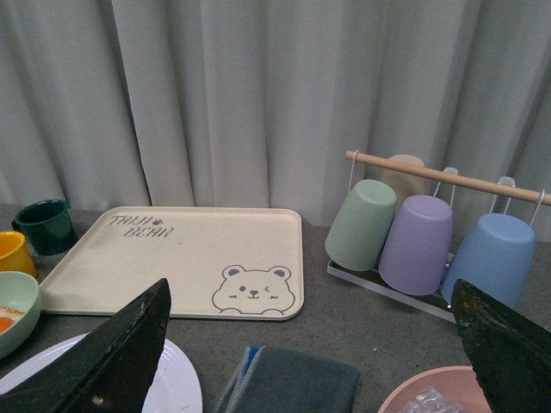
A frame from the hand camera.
Figure out if the end effector must move up or down in its own image frame to point at the plate @ x=175, y=391.
[a] up
[b] down
b
How far does the hand need to go straight ahead to be even with the cup rack @ x=433, y=303?
[a] 10.1 inches
[b] 4.6 inches
[c] 22.1 inches
a
How big a vertical shift, in the tool frame, aims the gripper at the cup rack @ x=433, y=303?
[a] 10.4 inches down
[b] 10.4 inches up
a
Quick check: fingertips to the plate @ x=175, y=391, along the approach axis, how far?
[a] 5.1 inches
[b] 18.2 inches
[c] 9.6 inches
[d] 2.7 inches
a
For the next grasp on the cup rack @ x=433, y=303, shift left or shift right?
[a] right
[b] left
a
